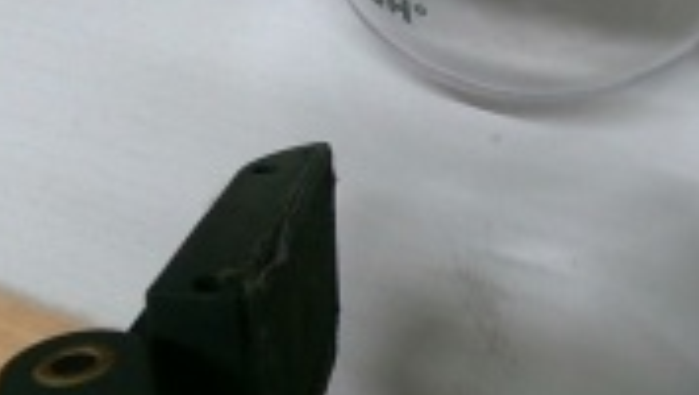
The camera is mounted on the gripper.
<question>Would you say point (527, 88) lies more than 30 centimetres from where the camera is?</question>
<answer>No.</answer>
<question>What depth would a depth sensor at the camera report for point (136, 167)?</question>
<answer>~14.6 centimetres.</answer>
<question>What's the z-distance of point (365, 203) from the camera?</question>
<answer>~13.6 centimetres.</answer>
